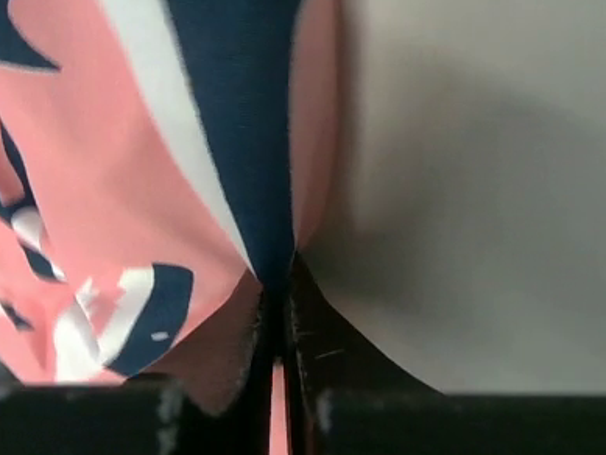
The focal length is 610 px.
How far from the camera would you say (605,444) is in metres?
0.03

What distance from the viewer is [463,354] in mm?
142

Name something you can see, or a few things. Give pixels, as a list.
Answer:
- pink shorts (88, 148)

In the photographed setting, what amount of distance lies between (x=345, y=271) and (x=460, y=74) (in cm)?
6.2

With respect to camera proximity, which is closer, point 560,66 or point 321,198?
point 560,66

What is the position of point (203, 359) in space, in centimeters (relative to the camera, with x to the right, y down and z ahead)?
(-1.6, 2.2, 9.7)

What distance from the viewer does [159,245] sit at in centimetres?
16.2

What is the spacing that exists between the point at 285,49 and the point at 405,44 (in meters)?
0.03

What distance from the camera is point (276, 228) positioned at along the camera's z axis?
14.1 cm

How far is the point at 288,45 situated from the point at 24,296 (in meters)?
0.17

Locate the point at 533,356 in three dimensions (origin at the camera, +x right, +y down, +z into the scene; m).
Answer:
(0.048, 0.027, 0.128)

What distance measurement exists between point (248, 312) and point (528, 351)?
5.9cm

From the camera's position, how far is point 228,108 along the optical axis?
13.2cm

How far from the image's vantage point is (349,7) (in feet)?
0.42

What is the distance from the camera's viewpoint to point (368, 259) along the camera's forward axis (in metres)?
0.15

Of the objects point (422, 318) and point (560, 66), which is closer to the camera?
point (560, 66)

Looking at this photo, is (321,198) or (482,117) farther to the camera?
(321,198)

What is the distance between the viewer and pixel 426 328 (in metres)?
0.15
